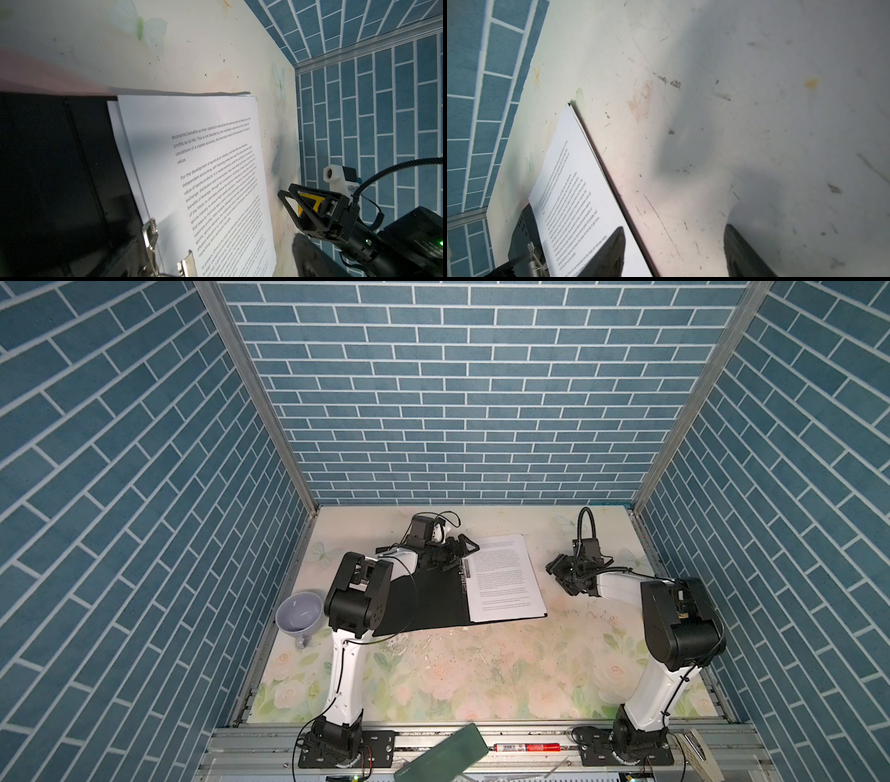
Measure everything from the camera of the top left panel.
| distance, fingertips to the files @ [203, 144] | 8.5 centimeters |
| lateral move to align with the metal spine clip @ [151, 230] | 4.4 centimeters left |
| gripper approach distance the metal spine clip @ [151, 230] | 1.2 centimeters |
